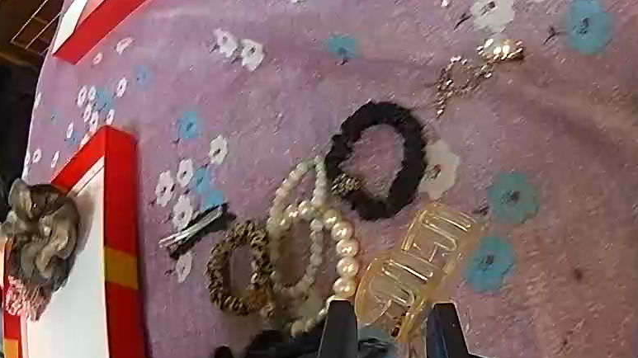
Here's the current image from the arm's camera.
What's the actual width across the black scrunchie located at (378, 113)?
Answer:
Roughly 5 centimeters.
